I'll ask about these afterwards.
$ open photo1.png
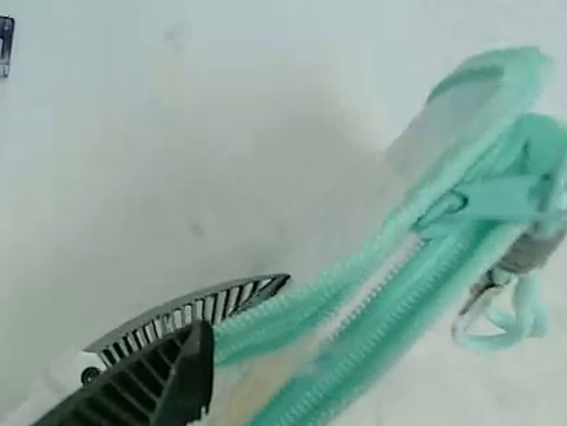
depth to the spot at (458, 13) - 37.6 cm
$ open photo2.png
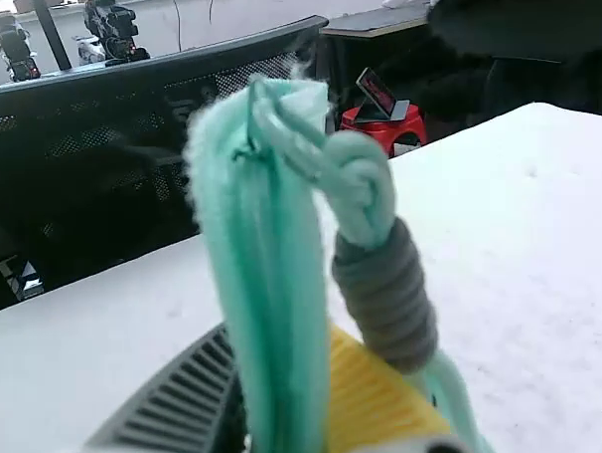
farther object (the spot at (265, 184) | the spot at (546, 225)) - The spot at (546, 225)
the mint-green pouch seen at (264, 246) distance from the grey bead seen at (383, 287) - 3.2 cm
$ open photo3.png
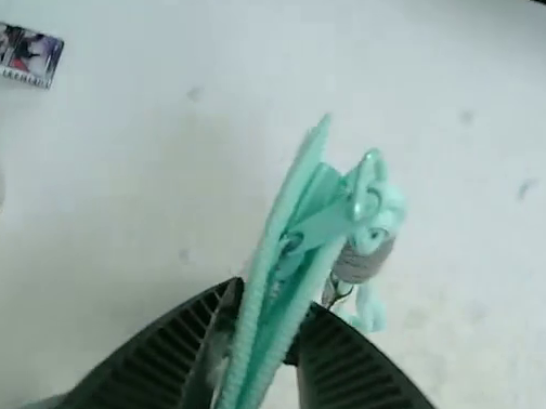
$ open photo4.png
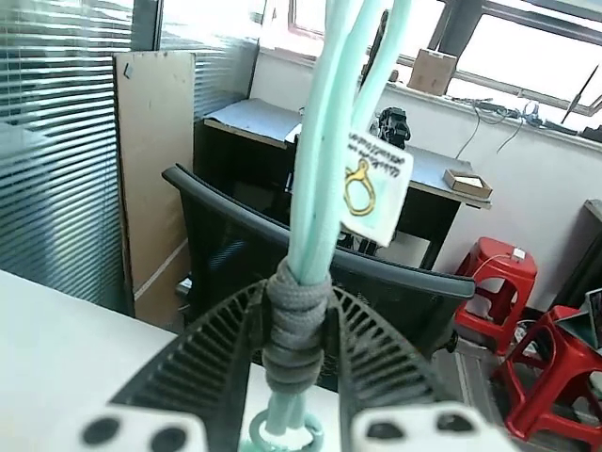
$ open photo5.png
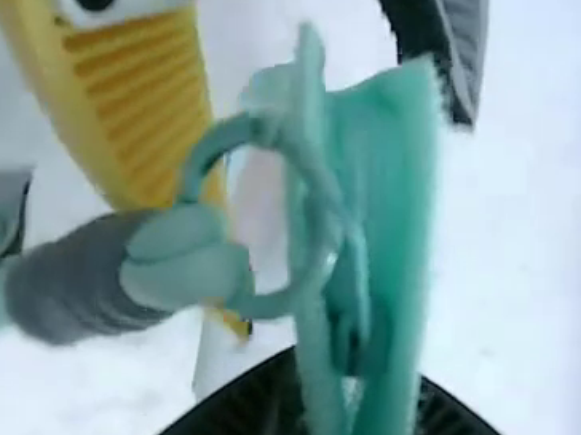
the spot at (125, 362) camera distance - 31.9 cm
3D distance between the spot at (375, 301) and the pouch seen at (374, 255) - 0.7 cm
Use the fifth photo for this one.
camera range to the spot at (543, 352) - 47.5 cm
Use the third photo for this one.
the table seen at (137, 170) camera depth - 39.6 cm
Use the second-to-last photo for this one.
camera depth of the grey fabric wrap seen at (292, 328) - 12.2 cm
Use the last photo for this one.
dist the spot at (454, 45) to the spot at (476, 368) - 34.3 cm
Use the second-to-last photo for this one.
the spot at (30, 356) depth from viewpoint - 50.6 cm
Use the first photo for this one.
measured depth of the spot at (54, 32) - 44.5 cm
